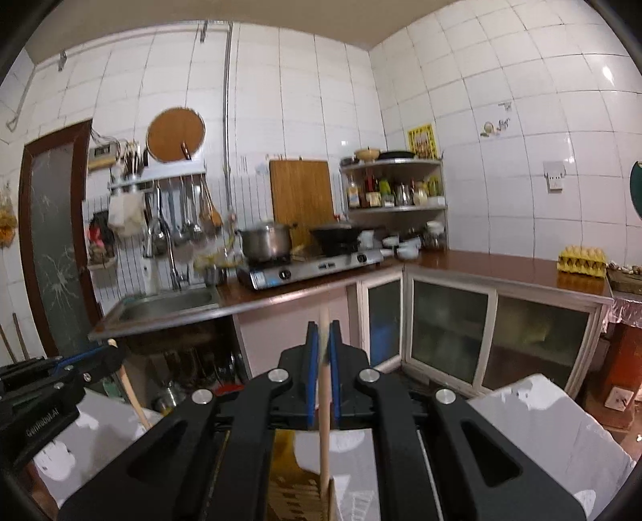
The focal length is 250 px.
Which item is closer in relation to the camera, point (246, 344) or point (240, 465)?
point (240, 465)

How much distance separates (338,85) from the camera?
1654mm

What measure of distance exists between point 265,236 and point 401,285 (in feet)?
2.547

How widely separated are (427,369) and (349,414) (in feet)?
4.781

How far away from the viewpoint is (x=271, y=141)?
145.2cm

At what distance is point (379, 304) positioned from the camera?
126.9 cm

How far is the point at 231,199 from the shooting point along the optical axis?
4.428 feet

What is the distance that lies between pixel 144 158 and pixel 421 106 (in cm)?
195.4

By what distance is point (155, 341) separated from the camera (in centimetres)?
79.1

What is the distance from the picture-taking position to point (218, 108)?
1.240 meters

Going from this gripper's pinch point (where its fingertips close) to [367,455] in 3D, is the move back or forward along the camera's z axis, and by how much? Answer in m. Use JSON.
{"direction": "forward", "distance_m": 0.107}

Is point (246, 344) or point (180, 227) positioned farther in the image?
point (180, 227)

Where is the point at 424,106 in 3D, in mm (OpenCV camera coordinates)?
(789, -1212, 1511)

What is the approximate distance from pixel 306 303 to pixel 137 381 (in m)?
0.939

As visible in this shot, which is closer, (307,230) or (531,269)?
(531,269)

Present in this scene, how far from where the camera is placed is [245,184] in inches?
55.26

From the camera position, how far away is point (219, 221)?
128.2cm

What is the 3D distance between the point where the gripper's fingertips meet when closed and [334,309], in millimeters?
1074

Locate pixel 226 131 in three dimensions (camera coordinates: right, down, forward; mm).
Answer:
(-587, -803, 1276)

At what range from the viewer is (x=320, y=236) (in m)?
1.325

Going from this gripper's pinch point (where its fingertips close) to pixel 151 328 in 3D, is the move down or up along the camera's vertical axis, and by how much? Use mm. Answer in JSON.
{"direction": "down", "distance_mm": 197}

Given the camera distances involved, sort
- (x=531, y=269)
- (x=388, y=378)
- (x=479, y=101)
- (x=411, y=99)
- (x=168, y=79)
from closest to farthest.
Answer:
(x=388, y=378), (x=531, y=269), (x=168, y=79), (x=479, y=101), (x=411, y=99)

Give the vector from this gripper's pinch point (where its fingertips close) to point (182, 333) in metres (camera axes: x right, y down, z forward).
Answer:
(-0.564, 0.246, 0.725)

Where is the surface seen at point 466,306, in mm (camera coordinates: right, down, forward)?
(683, 207, 1014)

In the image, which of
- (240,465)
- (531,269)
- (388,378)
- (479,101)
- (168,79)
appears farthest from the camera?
(479,101)

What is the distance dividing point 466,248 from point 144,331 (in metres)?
1.864

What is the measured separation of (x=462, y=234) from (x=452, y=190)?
1.059 ft
